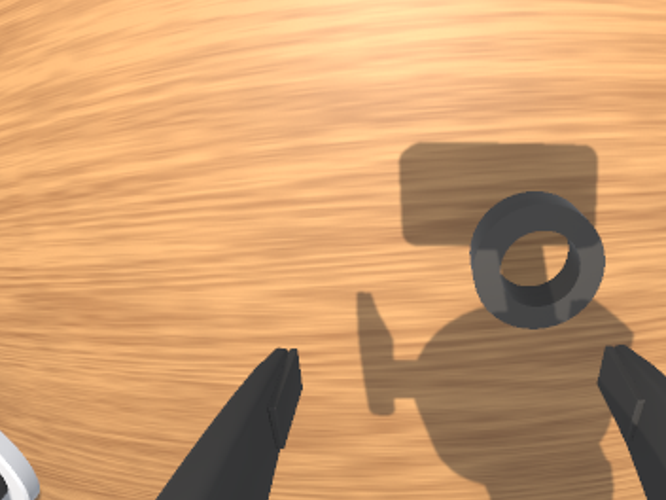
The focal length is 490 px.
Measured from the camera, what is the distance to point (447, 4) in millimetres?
165

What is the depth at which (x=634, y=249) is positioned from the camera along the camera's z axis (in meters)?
0.18

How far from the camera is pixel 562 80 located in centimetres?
16.6

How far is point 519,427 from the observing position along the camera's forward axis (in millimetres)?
226

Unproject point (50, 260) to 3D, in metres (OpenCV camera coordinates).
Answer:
(-0.158, 0.007, 0.245)

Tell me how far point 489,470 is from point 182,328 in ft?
0.58

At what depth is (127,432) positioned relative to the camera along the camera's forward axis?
0.28 m

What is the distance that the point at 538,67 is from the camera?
16.6 centimetres

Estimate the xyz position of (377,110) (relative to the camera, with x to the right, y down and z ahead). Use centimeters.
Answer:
(1.6, -5.4, 18.5)

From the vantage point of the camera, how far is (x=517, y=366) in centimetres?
21.4

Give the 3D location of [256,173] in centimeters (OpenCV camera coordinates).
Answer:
(-3.2, -3.2, 20.3)

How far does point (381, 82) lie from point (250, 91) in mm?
53

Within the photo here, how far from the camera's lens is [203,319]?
236 millimetres

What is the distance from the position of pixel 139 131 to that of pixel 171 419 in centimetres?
16.1

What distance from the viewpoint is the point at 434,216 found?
0.20 metres
